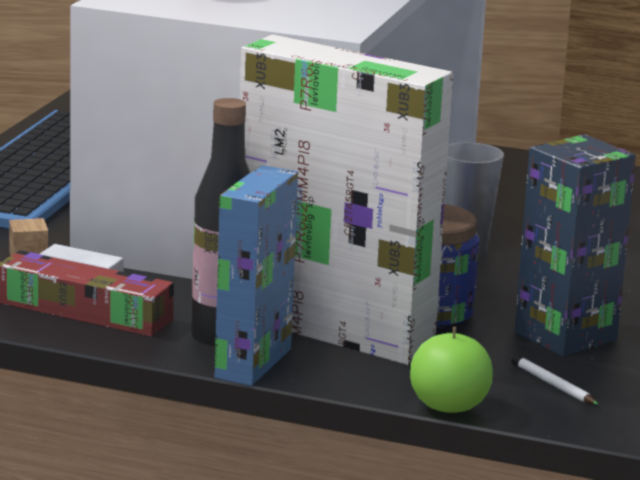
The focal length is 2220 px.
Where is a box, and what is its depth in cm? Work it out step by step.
Location: (355, 186)
Opposite edges: (328, 342), (348, 50)
Apparent size = √((348 - 328)² + (342 - 50)²) = 293 px
Physical size ≈ 27.7 cm
Depth = focal length × physical size / apparent size = 2220 × 27.7 / 293 = 209.9 cm
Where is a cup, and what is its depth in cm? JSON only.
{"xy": [474, 183], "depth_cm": 228.5}
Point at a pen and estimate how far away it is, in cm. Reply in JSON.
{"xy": [552, 379], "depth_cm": 203.1}
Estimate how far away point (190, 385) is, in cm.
202.7
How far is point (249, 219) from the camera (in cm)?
195.1
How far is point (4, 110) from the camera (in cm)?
501.5
